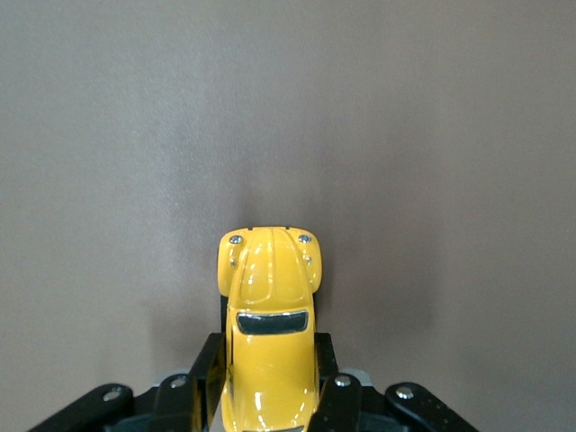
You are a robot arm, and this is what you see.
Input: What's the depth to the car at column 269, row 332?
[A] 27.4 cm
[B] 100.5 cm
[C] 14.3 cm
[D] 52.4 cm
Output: C
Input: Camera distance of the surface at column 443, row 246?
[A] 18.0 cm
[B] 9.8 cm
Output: A
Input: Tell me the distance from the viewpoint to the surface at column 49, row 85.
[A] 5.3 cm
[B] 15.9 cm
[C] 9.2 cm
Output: B
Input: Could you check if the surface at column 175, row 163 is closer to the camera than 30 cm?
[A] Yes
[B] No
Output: A
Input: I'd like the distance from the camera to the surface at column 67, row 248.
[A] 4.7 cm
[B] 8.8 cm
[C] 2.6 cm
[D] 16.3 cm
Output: D
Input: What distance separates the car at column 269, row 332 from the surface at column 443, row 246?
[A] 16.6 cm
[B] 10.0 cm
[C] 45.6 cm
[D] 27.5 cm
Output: B
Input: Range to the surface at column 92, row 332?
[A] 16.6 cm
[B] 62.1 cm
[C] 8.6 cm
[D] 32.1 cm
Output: A
